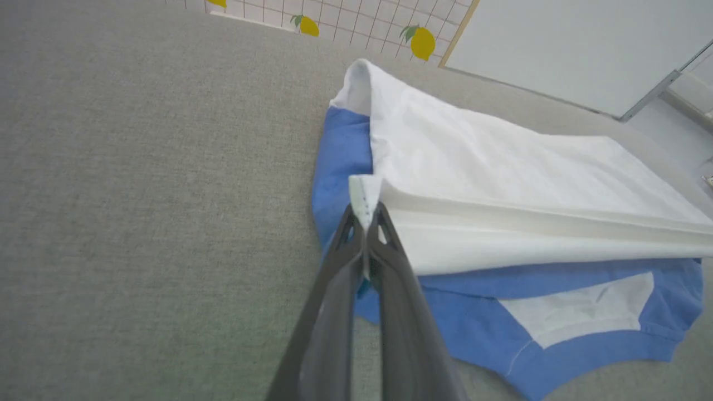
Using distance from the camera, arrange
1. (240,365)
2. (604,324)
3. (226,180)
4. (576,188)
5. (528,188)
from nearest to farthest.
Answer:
(240,365)
(226,180)
(604,324)
(528,188)
(576,188)

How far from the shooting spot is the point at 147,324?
0.112m

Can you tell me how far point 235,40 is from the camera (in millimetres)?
266

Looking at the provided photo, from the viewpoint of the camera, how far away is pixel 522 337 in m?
0.170

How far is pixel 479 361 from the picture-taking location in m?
0.155

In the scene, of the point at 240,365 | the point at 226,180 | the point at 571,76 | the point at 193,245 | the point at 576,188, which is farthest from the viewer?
the point at 571,76

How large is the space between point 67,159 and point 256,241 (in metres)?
0.115

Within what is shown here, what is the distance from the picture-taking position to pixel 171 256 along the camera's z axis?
0.129m

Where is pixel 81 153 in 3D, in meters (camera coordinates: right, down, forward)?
(-0.153, -0.021, 0.149)

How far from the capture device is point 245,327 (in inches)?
4.74

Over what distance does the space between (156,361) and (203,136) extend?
0.127m

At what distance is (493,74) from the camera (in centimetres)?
110.5

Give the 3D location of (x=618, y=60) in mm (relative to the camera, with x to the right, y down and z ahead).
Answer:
(1088, -530, 1058)

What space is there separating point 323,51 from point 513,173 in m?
0.230

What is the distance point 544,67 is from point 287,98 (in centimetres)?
127.2

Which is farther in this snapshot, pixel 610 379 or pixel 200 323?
pixel 610 379

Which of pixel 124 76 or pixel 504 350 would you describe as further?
pixel 124 76

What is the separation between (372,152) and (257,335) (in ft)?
0.449

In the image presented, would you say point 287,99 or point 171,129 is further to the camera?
point 287,99

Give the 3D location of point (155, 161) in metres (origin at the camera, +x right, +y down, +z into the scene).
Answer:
(-0.115, -0.017, 0.157)

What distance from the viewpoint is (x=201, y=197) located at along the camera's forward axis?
0.149 meters

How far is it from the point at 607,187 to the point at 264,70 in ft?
1.205

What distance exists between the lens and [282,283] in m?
0.135
